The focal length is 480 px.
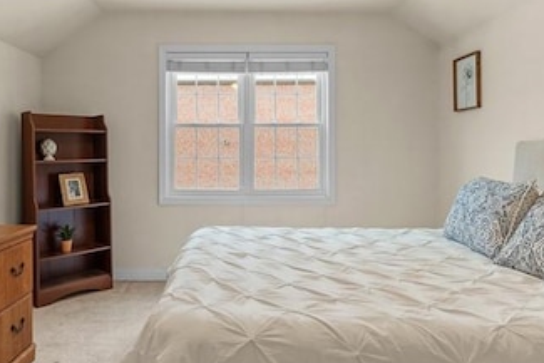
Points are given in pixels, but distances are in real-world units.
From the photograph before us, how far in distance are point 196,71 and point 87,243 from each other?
184 cm

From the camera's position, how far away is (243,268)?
214 centimetres

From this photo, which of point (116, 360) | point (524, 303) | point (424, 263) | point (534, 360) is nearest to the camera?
point (534, 360)

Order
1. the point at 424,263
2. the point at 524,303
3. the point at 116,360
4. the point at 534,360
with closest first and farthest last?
1. the point at 534,360
2. the point at 524,303
3. the point at 424,263
4. the point at 116,360

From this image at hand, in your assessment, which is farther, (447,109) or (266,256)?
(447,109)

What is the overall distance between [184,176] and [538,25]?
2964 mm

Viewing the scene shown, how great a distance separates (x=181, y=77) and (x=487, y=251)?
9.88ft

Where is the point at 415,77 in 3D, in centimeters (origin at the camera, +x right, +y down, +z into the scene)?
(130, -96, 449)

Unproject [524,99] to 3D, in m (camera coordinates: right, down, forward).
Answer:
(1.66, -0.55, 3.31)

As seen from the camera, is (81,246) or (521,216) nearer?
(521,216)

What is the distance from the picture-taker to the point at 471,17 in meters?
3.70

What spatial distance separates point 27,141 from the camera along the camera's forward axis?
3659mm

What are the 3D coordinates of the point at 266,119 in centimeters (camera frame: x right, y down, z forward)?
(-6, -59, 452)

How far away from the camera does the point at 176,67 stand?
14.1 feet

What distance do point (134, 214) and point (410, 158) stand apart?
2585mm

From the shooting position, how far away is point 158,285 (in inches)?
167

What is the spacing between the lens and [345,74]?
4.43m

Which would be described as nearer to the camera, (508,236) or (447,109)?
(508,236)

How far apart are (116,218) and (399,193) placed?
8.54ft

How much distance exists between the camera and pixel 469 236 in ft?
8.53

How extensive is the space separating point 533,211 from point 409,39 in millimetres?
2651

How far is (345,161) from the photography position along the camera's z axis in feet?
14.7

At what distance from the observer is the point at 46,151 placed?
12.4ft
